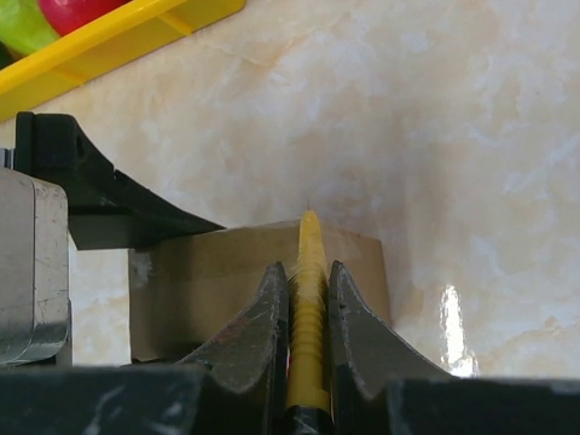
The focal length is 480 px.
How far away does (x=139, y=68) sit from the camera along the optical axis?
0.422m

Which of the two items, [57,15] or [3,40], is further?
[3,40]

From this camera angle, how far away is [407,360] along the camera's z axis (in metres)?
0.079

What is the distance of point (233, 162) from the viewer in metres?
0.362

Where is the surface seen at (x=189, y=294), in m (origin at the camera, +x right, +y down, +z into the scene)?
(-0.049, 0.037, 0.236)

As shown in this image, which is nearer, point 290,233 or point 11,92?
point 290,233

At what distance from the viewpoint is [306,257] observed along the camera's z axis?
0.143 metres

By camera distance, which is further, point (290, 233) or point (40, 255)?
point (290, 233)

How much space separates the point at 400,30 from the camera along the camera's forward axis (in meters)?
0.308

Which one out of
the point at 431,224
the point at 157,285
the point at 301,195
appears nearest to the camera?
the point at 157,285

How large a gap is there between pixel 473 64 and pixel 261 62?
0.514 feet

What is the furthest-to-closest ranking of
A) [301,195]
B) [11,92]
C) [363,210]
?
[11,92] > [301,195] > [363,210]

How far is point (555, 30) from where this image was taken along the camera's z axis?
262 mm

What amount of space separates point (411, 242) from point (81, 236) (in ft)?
0.603

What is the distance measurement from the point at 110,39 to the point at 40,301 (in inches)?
12.90

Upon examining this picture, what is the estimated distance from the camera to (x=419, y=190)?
11.46 inches

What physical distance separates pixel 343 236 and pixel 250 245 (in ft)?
0.168

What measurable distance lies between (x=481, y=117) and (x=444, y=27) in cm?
6.6

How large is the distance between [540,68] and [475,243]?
0.110 meters

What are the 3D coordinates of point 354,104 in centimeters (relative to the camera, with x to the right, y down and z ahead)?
(4.4, -7.7, 31.9)

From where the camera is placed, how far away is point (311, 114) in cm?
33.4

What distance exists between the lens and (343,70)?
32.6 cm

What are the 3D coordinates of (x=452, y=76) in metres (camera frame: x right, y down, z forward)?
(0.102, -0.088, 0.288)
